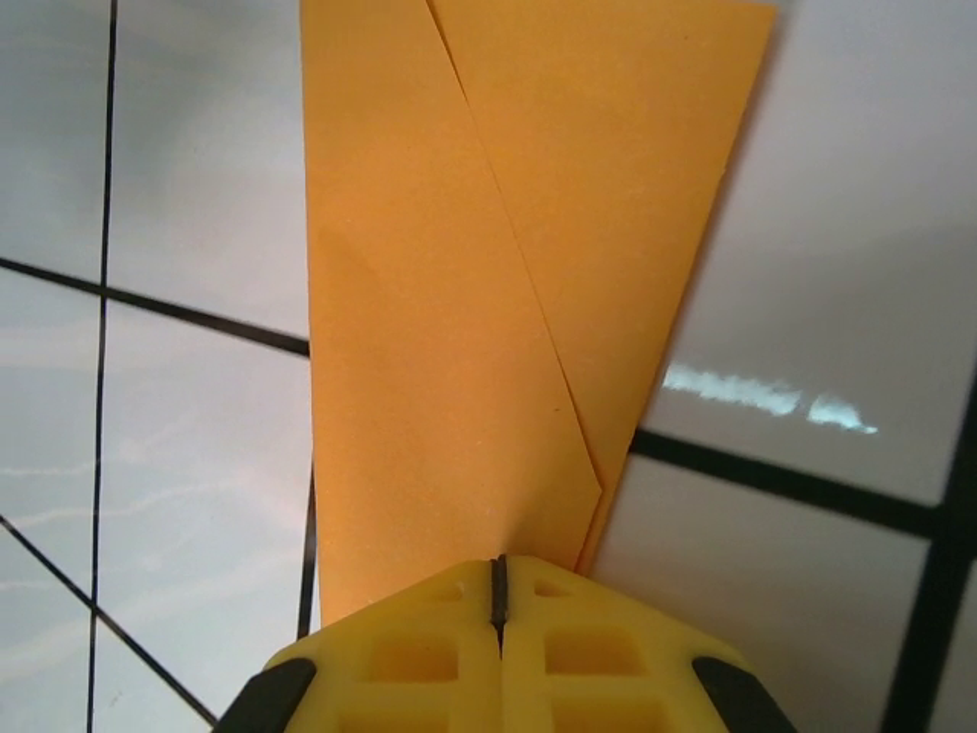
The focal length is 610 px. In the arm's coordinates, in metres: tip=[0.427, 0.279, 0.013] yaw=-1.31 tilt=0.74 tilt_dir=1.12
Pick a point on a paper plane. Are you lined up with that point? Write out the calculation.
Paper plane: at (458, 307)
Going straight down, the gripper lands at: (513, 588)
Gap right in the picture ≈ -0.006 m
Gap up in the picture ≈ 0.045 m
Picture right, in the arm's axes = (cos(yaw), sin(yaw)) = (cos(-1.31), sin(-1.31)) = (0.258, -0.966)
Picture up, in the arm's axes = (-sin(yaw), cos(yaw)) = (0.966, 0.258)
Move = gap right × picture right + gap up × picture up = -0.006 × (0.258, -0.966) + 0.045 × (0.966, 0.258) = (0.042, 0.017) m
Goal = tip + move = (0.427, 0.279) + (0.042, 0.017) = (0.469, 0.296) m
Distance to move = √(0.042² + 0.017²) = 0.045 m
Lined up (within 0.02 m)? 0.045 ≥ 0.02, so no
